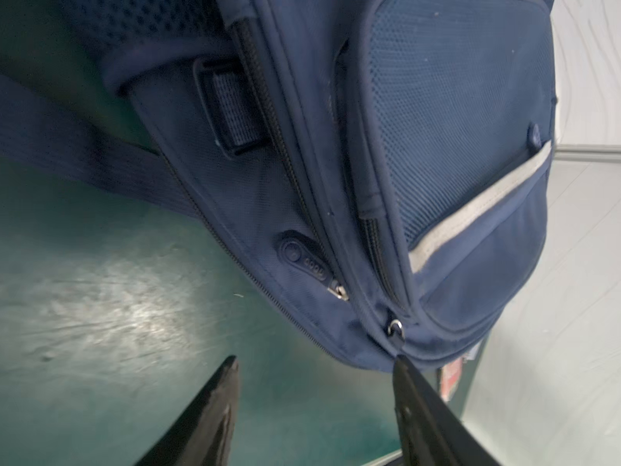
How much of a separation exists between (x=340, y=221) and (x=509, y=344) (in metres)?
0.807

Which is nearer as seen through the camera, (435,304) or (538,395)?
(435,304)

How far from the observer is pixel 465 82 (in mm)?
133

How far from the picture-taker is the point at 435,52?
11.3 centimetres

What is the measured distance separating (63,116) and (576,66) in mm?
773

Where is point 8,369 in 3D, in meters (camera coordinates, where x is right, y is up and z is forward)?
(-0.133, -0.056, 0.119)

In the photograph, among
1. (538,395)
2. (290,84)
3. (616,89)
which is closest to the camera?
(290,84)

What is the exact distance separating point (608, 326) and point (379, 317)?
30.60 inches

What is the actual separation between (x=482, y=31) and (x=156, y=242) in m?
0.206

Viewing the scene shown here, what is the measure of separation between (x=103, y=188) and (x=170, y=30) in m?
0.073

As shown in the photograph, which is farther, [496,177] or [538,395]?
[538,395]

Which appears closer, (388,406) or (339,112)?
(339,112)

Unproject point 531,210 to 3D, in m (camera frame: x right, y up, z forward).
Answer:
(0.183, 0.018, 0.211)

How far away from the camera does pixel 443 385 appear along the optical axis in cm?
49.5

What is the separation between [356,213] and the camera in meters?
0.102

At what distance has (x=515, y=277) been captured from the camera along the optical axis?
192 mm

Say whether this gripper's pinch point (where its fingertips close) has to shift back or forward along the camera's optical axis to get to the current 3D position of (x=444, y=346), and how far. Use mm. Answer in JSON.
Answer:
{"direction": "forward", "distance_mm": 61}

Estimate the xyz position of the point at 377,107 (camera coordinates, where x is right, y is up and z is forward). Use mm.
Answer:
(25, 43, 94)

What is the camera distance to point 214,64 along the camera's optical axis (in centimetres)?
9.2

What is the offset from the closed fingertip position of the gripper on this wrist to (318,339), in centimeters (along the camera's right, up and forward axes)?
(0.2, 0.1, 3.1)

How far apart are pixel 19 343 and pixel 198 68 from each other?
13.7cm

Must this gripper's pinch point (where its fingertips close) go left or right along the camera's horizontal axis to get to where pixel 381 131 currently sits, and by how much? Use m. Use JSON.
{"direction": "right", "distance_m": 0.026}

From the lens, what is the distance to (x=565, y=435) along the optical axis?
0.558 metres

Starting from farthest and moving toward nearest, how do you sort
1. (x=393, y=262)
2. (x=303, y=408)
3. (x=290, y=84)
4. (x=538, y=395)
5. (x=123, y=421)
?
1. (x=538, y=395)
2. (x=303, y=408)
3. (x=123, y=421)
4. (x=393, y=262)
5. (x=290, y=84)

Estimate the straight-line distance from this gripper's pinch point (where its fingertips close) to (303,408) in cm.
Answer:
19.7

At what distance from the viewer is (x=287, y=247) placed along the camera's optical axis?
0.376 ft

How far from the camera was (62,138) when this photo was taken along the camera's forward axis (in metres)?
0.108
